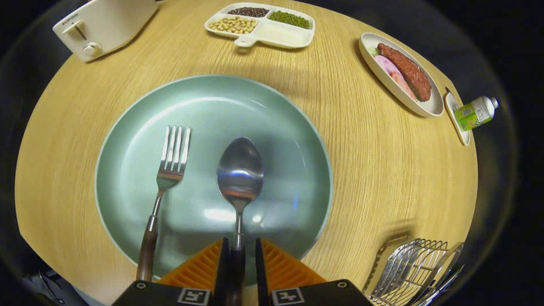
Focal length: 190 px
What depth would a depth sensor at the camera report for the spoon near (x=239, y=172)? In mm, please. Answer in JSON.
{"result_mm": 149}

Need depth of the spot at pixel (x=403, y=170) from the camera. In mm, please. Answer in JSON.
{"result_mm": 205}

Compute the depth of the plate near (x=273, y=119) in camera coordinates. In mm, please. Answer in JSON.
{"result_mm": 172}

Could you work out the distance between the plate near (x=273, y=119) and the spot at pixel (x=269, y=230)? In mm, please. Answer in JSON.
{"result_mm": 116}

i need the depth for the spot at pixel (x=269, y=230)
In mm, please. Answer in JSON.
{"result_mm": 152}

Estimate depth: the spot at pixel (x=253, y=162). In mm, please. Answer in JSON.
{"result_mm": 155}

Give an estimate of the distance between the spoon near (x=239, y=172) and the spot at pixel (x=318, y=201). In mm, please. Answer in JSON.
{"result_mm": 73}

